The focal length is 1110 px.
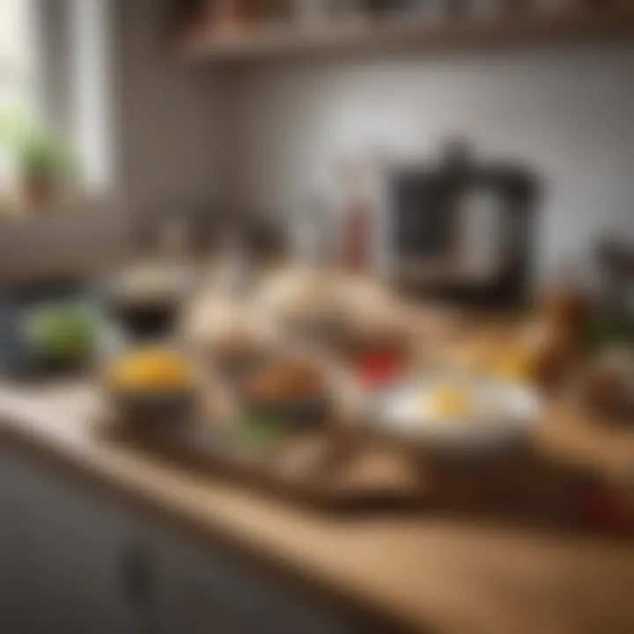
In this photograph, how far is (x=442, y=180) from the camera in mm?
1947

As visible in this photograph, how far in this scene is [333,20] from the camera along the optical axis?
2.09m

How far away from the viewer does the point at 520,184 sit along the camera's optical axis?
6.20ft

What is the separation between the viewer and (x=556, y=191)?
2021 mm

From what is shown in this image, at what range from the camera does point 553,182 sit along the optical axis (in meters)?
2.02

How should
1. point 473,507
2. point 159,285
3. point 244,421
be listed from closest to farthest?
point 473,507, point 244,421, point 159,285

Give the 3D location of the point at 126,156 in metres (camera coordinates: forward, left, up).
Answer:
(2.51, 0.43, 0.36)

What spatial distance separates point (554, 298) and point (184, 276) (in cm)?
75

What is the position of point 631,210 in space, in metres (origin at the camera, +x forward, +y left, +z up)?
(1.90, -0.54, 0.18)

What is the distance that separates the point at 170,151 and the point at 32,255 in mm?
422

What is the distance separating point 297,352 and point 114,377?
322mm

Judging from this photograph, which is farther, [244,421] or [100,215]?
[100,215]

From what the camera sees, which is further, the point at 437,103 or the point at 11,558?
the point at 437,103

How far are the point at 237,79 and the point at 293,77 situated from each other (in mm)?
203

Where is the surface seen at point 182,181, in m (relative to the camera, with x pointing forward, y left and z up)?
(2.64, 0.32, 0.32)

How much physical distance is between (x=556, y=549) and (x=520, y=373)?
1.68 feet

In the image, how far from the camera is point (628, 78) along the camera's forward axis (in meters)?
1.89

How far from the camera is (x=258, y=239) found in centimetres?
260

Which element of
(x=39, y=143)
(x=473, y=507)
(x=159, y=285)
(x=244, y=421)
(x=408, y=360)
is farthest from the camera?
(x=39, y=143)

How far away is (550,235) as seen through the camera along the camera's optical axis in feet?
6.70

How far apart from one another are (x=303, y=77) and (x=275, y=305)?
32.8 inches

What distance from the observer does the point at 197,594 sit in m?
1.19
